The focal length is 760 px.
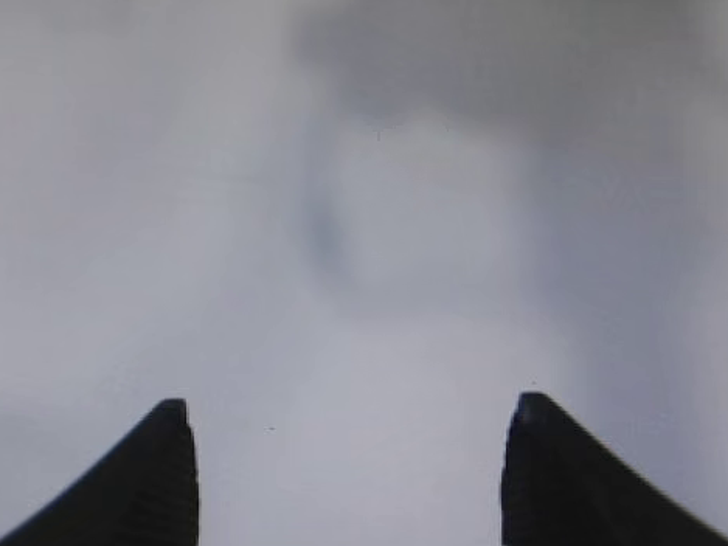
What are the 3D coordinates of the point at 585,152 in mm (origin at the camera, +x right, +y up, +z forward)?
(96, 52, 329)

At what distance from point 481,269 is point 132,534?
267 millimetres

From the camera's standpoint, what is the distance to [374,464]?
13.98 inches

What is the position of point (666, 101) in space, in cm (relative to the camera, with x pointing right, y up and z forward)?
(12.8, 7.2, 32.3)

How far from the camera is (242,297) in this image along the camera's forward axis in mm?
354

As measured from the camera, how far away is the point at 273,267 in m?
0.351

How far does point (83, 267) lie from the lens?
36.1 centimetres

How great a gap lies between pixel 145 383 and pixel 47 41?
0.545ft

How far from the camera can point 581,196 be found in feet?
1.088

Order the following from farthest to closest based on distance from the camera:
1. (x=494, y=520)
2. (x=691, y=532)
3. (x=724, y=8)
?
(x=494, y=520)
(x=724, y=8)
(x=691, y=532)

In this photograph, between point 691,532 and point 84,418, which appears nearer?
point 691,532

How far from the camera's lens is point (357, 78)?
33.6 cm

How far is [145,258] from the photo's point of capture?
1.172 ft

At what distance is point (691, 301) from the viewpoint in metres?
0.331

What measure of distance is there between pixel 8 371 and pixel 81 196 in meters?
0.094

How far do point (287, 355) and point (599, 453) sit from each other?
0.872 ft

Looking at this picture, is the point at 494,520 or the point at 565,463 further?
the point at 494,520

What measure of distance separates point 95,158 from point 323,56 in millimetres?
117

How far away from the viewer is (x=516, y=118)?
0.331m

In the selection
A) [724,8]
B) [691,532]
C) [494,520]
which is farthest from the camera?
[494,520]

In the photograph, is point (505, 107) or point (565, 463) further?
point (505, 107)

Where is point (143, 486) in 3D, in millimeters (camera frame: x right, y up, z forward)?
(-26, -25, 91)

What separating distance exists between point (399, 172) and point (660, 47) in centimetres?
12.1
